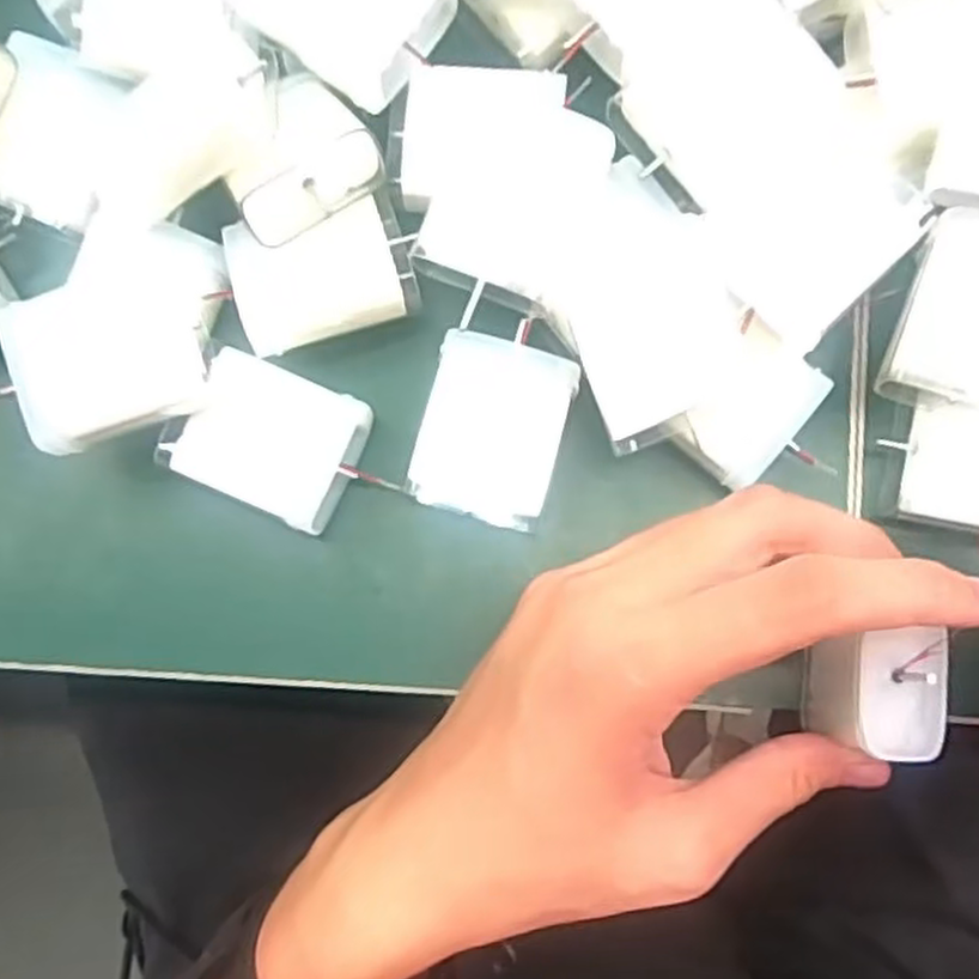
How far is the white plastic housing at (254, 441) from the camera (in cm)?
27.1
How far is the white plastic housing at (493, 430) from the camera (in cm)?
27.2
